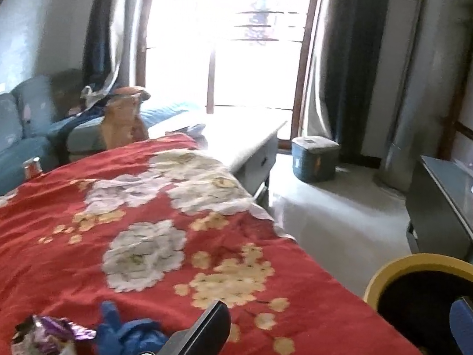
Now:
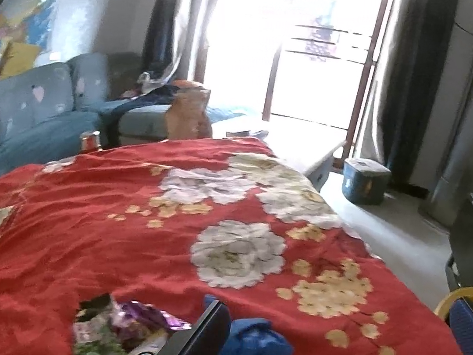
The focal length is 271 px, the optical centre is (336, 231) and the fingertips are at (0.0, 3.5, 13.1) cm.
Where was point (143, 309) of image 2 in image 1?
[55, 324]
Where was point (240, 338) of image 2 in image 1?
[123, 341]
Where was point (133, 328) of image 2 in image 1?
[52, 342]
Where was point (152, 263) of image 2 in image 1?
[72, 278]
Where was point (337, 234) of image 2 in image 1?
[241, 218]
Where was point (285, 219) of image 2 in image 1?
[189, 212]
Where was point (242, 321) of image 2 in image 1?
[130, 323]
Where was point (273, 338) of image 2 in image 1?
[154, 338]
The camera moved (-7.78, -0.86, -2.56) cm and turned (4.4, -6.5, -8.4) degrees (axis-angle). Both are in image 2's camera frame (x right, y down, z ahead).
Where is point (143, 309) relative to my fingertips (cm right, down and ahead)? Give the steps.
Match in image 1: (55, 324)
Lens distortion: too large to triangulate
Depth by eye ≈ 16.1 cm
Right of the camera ≈ -14.7 cm
Down from the camera ≈ 6.0 cm
From the fingertips = (right, down, depth) - fingertips = (-14.7, 6.0, 16.1) - (0.0, 3.5, 13.1) = (-14.7, 2.5, 3.0) cm
Between the fingers? no
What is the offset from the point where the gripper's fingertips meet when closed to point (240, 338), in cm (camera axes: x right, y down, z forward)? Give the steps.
Match in image 1: (123, 341)
Lens distortion: too large to triangulate
Depth by eye ≈ 17.3 cm
Right of the camera ≈ -6.9 cm
Down from the camera ≈ 7.6 cm
From the fingertips = (right, down, depth) - fingertips = (-6.9, 7.6, 17.3) - (0.0, 3.5, 13.1) = (-6.9, 4.1, 4.2) cm
Between the fingers? no
